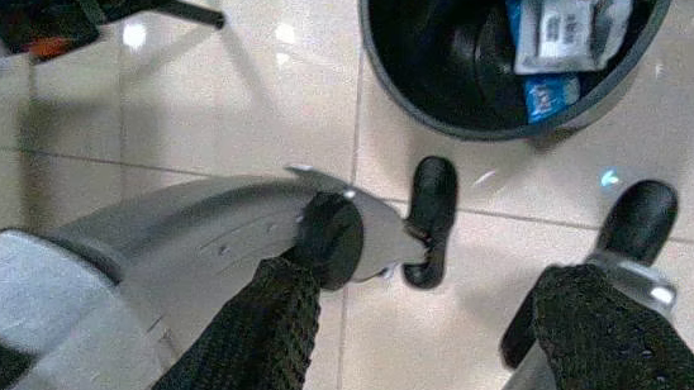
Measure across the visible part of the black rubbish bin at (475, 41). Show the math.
True size: about 23.9 cm
Edge pixels: (365, 41), (650, 41)
Size in pixels = 650 - 365 = 285 px
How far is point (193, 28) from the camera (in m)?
0.865
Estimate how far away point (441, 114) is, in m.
0.499
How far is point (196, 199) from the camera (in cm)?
29.0
